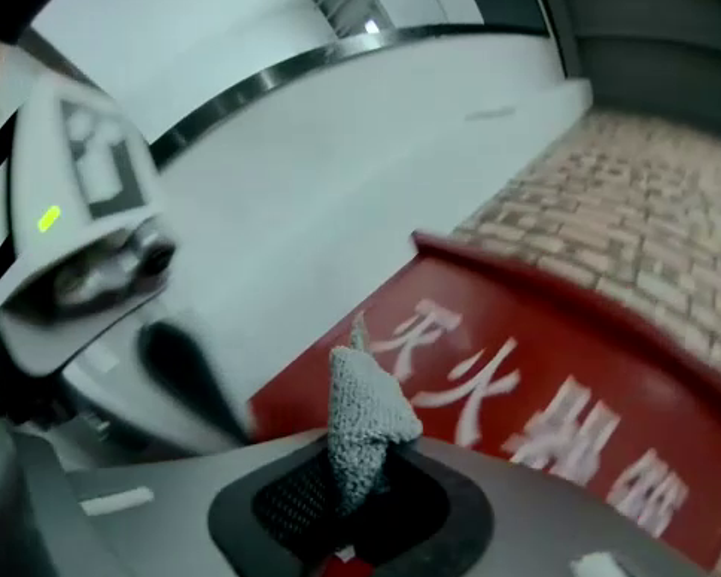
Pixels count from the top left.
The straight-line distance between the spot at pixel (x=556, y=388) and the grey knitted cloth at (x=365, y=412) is 0.113 m.
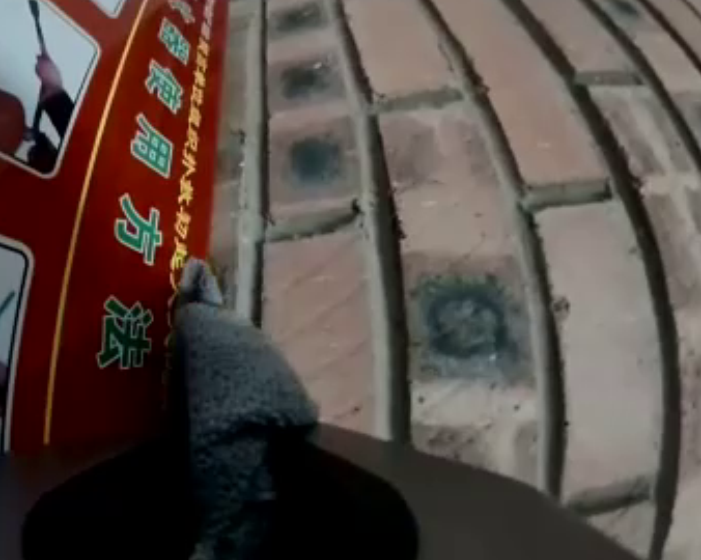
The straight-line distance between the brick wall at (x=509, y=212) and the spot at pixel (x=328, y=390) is 0.105 m.
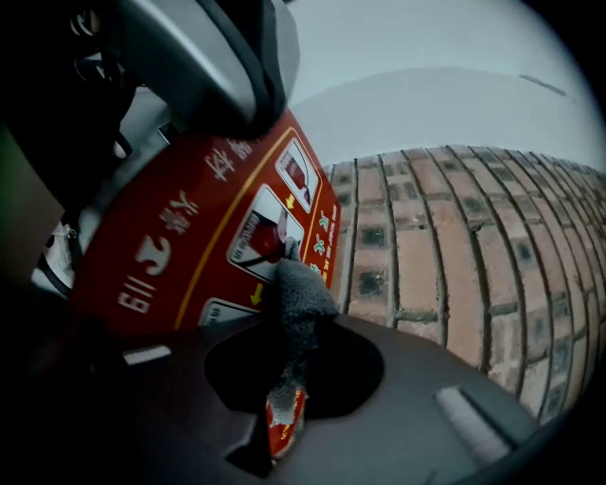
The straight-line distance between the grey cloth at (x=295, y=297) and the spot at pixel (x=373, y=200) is 0.230 m.
